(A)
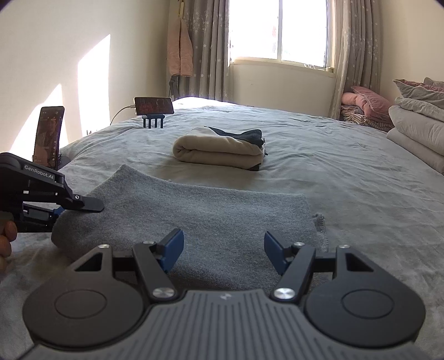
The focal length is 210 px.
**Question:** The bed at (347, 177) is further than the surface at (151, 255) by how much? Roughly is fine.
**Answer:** It's 0.33 m deeper.

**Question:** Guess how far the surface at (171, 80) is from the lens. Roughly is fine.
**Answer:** About 2.15 m from the camera.

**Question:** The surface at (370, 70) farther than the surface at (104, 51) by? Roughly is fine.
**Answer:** Just about 0.61 m.

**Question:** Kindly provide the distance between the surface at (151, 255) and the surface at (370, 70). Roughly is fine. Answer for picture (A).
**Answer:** Approximately 2.88 m.

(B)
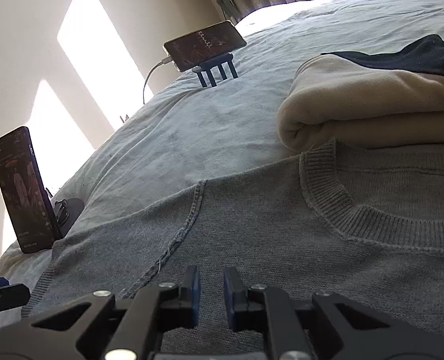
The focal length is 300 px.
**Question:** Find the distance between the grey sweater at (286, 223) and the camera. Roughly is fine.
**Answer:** That's 0.20 m.

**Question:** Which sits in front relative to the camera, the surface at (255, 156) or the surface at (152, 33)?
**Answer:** The surface at (255, 156) is closest.

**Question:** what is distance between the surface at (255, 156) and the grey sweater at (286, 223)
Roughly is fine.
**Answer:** 0.10 m or so.

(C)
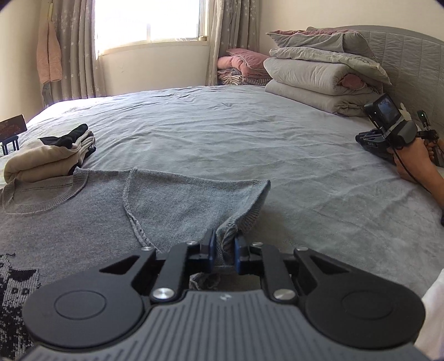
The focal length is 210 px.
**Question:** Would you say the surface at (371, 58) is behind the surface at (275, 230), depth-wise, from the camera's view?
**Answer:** yes

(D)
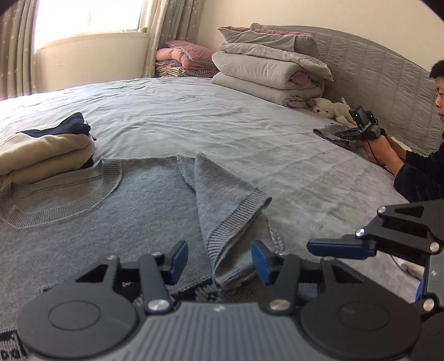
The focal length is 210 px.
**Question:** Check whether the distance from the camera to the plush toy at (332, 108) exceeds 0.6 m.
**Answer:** yes

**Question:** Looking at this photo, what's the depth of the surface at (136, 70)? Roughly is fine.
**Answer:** I'd say 1.94 m.

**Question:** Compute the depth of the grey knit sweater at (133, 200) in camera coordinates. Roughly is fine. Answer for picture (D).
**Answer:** Estimated at 0.22 m.

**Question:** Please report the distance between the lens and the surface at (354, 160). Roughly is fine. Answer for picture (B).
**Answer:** Roughly 0.22 m from the viewpoint.

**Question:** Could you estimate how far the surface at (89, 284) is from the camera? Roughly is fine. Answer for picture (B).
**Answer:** Roughly 0.24 m.

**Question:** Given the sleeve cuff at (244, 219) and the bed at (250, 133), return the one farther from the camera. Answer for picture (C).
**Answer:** I'd go with the bed.

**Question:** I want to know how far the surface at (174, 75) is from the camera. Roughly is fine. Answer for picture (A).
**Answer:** Around 2.01 m.

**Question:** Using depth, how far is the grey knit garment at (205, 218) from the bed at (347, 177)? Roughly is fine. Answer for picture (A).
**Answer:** Best guess: 0.36 m.

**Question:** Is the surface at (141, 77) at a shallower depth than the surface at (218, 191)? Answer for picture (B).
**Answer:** no

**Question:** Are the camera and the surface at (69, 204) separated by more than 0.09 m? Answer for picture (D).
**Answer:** yes

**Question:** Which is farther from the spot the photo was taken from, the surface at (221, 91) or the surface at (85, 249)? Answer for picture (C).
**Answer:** The surface at (221, 91) is further.

